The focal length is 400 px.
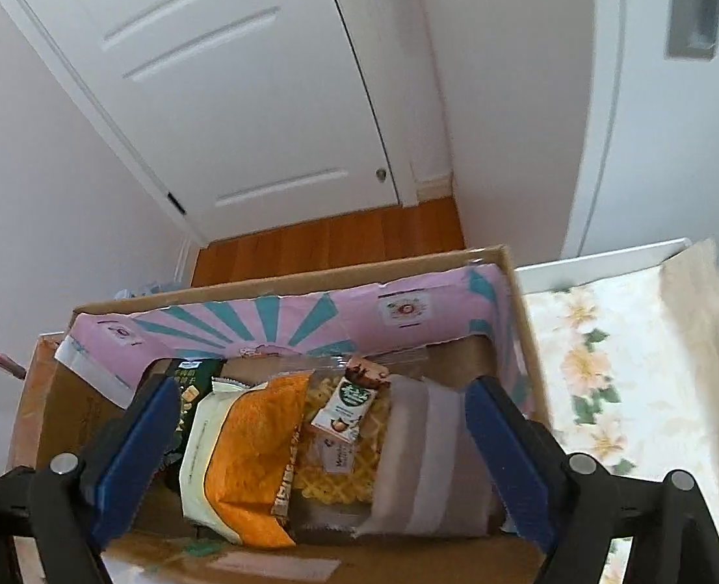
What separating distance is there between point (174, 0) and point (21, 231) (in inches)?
26.94

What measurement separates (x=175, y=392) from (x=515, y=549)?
177mm

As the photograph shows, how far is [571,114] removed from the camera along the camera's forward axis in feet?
0.69

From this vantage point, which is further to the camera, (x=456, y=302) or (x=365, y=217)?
(x=365, y=217)

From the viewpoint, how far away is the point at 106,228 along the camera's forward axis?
1020 millimetres

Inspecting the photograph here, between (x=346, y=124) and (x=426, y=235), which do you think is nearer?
(x=346, y=124)

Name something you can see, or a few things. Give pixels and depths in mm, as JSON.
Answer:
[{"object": "box", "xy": [320, 571], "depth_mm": 163}, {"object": "orange pack", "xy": [255, 455], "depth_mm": 208}]

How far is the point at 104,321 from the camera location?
0.27 m

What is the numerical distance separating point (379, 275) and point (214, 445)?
0.14 m

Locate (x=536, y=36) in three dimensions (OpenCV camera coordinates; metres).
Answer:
(0.130, -0.176, 0.218)

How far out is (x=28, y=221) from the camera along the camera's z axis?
729 mm

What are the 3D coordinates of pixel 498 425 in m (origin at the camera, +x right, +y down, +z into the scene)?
(0.035, 0.033, 0.092)

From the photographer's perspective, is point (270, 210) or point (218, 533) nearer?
point (218, 533)

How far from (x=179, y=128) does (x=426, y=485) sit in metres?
1.17

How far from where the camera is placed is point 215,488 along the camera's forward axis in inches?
7.66

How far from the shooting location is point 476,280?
0.696 feet

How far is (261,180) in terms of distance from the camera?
124.2cm

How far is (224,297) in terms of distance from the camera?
231mm
